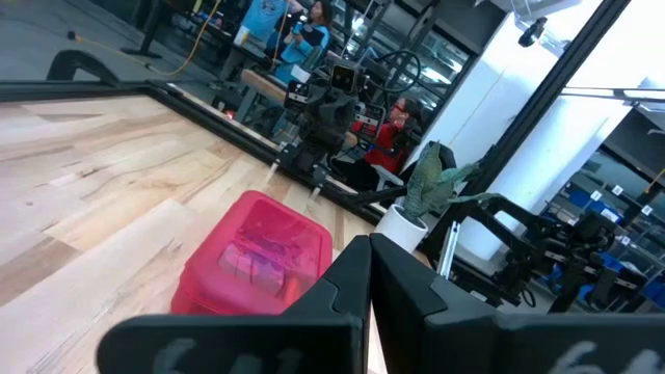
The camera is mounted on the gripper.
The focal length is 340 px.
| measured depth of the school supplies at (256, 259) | 0.40 m |
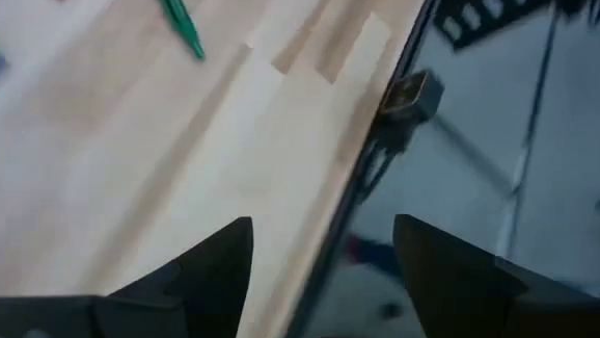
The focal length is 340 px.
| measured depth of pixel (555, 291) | 0.06 m |
